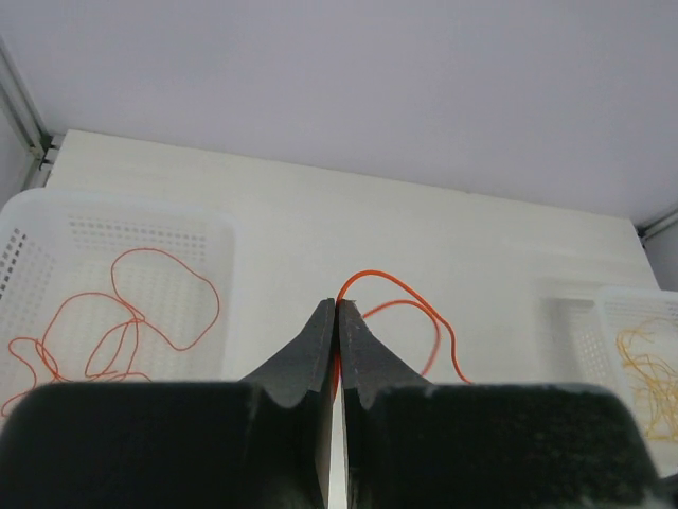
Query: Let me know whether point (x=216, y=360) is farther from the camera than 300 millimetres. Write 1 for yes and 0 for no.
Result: 1
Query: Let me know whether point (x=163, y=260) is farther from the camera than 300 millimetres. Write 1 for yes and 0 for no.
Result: 1
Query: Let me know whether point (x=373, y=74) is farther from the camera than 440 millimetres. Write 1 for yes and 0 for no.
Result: 1
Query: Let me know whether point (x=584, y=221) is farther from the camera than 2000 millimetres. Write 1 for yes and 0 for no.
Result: 0
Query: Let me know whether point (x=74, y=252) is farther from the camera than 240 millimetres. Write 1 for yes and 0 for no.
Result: 1
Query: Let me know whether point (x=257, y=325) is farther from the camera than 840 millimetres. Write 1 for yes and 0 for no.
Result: 0
